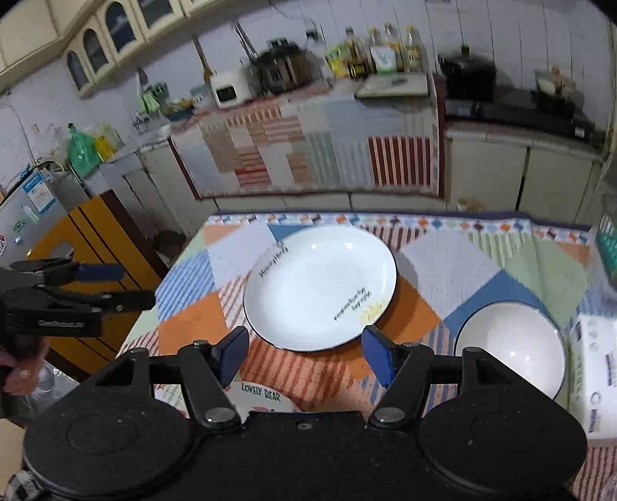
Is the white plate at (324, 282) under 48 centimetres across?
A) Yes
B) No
A)
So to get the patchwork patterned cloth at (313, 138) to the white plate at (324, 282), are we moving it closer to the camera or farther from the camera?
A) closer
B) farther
A)
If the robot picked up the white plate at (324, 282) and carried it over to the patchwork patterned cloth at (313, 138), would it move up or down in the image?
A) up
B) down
A)
